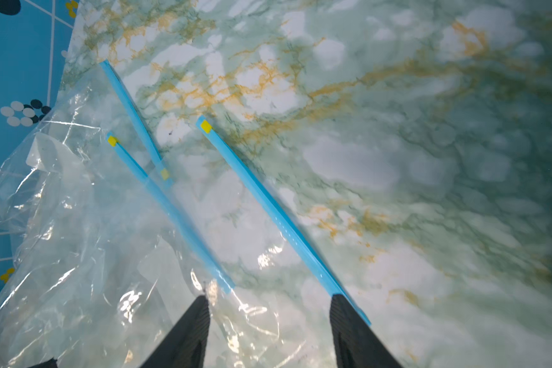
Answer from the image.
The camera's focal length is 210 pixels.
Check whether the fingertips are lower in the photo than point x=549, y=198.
yes
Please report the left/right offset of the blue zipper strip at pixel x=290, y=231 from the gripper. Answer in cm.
right by 2.5 cm
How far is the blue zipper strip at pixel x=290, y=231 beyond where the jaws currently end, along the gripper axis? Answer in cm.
10.3 cm
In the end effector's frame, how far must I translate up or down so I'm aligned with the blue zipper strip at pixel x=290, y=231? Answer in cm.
down by 4.0 cm
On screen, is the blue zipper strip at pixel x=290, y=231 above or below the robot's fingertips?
above
